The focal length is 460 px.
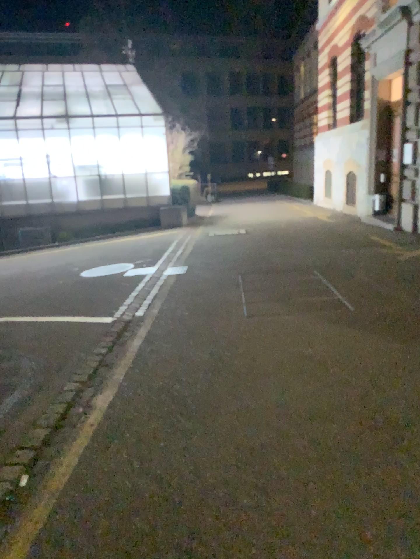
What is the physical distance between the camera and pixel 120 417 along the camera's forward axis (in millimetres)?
3041

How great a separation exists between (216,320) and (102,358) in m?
1.31

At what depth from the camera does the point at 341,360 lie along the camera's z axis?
3.64 meters

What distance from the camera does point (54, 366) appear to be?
3.94 m

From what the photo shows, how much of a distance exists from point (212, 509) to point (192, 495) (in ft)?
0.46

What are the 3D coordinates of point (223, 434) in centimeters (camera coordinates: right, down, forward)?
(8, 95, 272)

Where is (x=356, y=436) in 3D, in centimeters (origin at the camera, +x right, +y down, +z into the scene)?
(83, 92, 259)

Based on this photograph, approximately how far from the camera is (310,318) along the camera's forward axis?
4.68 metres

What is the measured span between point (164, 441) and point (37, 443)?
78 cm

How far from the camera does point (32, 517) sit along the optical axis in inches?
84.4

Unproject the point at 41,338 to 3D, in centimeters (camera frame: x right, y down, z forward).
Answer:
(-168, 66, 463)

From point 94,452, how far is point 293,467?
3.72ft

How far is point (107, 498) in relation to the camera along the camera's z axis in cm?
226

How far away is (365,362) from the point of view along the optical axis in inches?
140

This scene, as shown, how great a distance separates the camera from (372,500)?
6.84ft

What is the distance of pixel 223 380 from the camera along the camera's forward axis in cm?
348

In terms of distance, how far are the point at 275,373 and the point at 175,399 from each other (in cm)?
81
